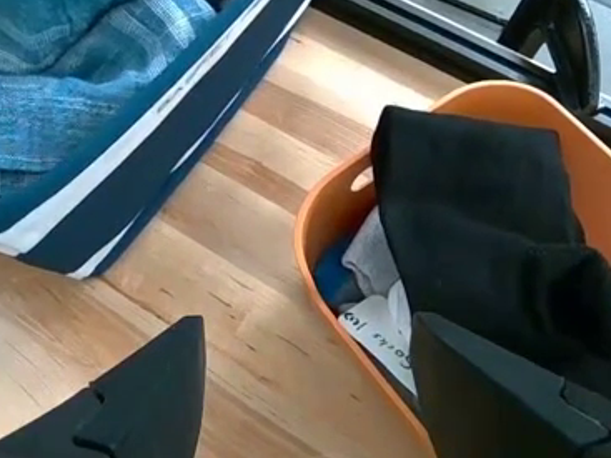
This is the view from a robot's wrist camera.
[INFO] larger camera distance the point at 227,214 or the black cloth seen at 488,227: point at 227,214
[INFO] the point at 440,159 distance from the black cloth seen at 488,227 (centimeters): 3.4
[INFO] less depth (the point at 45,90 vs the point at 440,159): point at 45,90
